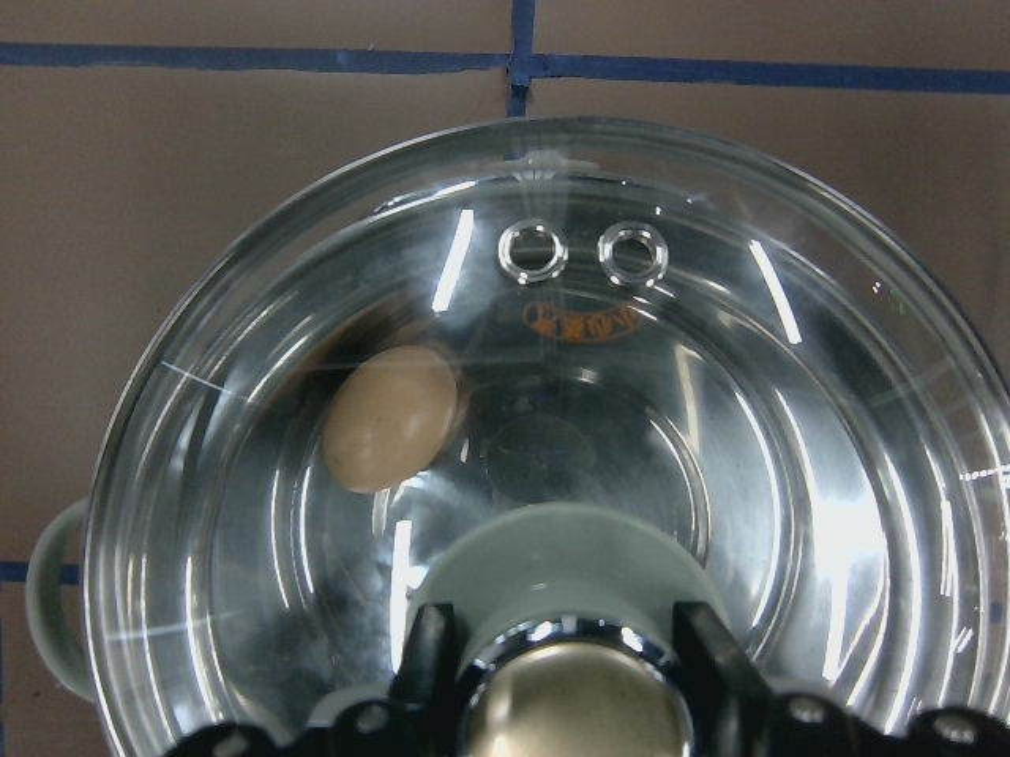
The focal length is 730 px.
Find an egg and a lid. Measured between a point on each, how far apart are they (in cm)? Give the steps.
Egg: at (390, 417), depth ≈ 24.8 cm
Lid: at (633, 330), depth ≈ 23.6 cm
Gap in the image plane ≈ 8.6 cm
Depth gap = 24.8 - 23.6 = 1.2 cm
Distance = √(gap in the image plane² + depth gap²) = √(8.6² + 1.2²) = 8.7 cm
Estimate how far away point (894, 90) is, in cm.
31.3
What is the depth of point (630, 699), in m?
0.122
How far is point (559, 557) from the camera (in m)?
0.146
